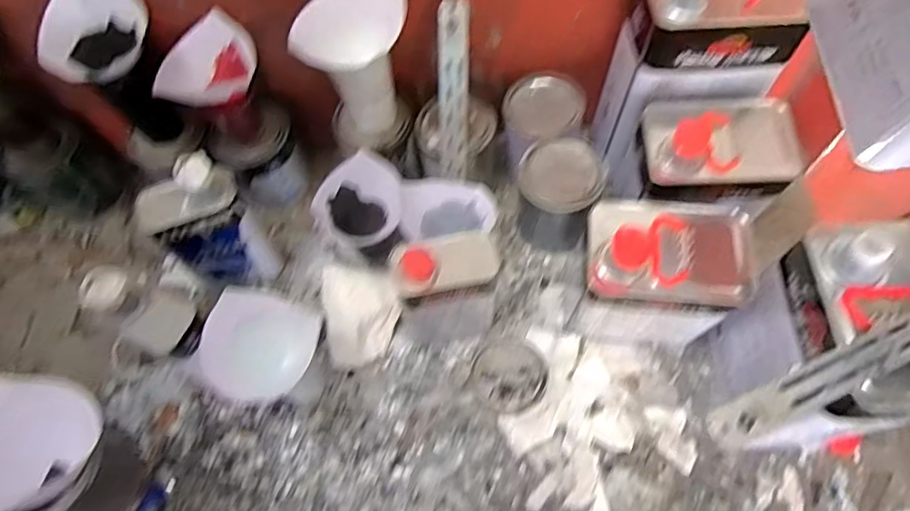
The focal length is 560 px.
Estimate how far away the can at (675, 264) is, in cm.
65.9
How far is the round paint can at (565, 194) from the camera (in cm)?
76.3
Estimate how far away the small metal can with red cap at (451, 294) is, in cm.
67.9
